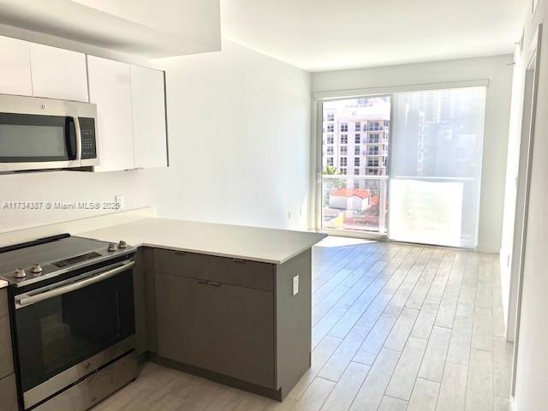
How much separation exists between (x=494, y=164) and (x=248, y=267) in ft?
15.1

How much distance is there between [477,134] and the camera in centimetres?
576

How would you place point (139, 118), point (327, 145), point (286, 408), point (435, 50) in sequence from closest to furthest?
point (286, 408) → point (139, 118) → point (435, 50) → point (327, 145)

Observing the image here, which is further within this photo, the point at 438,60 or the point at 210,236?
the point at 438,60

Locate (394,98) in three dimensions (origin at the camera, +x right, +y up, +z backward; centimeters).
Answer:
(177, 157, -623)

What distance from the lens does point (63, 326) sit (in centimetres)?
218

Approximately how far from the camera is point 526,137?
3.01 m

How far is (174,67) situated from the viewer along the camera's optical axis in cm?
367

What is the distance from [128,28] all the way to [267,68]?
3.10 meters

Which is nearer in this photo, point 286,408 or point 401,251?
point 286,408

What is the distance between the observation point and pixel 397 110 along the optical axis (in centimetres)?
623

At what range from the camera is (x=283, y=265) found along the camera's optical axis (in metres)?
2.37

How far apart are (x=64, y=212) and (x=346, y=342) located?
7.25ft

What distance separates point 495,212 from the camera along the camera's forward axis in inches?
226

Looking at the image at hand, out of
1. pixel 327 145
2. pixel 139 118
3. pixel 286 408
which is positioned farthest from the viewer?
pixel 327 145

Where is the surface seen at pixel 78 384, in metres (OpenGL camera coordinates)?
(-1.06, -0.97, -2.29)

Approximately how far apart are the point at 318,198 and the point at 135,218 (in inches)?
161

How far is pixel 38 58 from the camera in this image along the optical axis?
217 cm

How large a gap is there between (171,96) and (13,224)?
5.58 ft

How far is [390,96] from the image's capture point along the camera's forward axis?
6270 mm

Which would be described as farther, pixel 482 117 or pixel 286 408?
pixel 482 117

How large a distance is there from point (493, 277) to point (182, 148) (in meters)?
3.65

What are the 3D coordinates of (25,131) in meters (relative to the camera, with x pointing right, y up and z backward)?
(-1.25, 0.37, -2.12)
